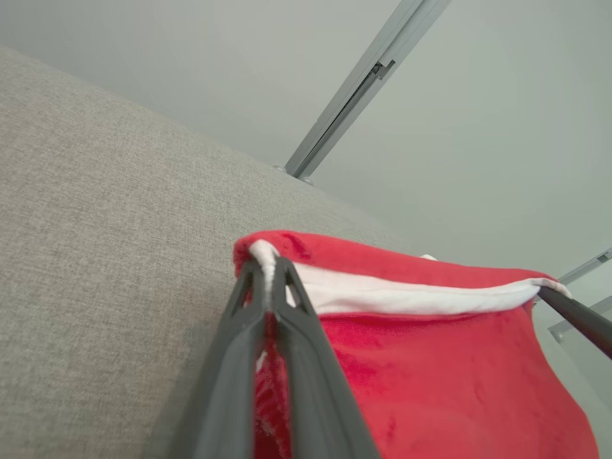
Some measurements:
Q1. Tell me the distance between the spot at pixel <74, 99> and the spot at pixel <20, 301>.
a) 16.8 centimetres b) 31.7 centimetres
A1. a)

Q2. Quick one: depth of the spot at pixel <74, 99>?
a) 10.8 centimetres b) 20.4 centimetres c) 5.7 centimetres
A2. b)

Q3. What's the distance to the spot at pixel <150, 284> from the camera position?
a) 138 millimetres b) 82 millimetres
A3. a)

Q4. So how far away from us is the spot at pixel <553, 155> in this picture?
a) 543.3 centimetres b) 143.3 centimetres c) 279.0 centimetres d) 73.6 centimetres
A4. d)

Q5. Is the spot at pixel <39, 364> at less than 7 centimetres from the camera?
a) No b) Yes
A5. a)

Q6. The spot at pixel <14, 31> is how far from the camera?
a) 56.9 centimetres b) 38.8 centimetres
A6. b)

